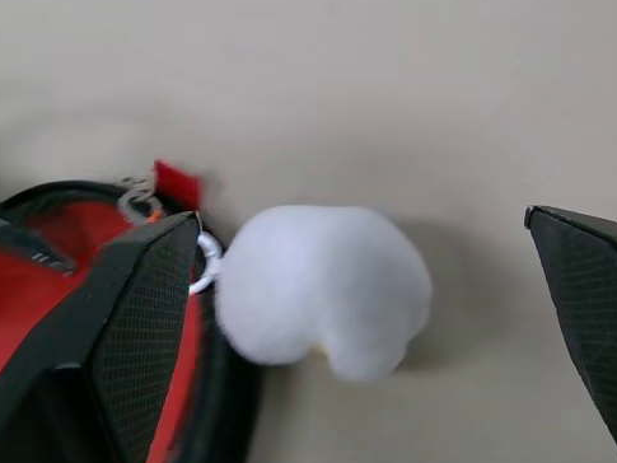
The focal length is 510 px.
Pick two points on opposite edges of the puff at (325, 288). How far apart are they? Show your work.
True span ≈ 6.1 cm
Endpoints: (216, 268), (430, 308)
Span in the image = √((430 - 216)² + (308 - 268)²) = 218 px
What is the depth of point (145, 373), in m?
0.074
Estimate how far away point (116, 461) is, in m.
0.066
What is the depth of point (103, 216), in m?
0.193
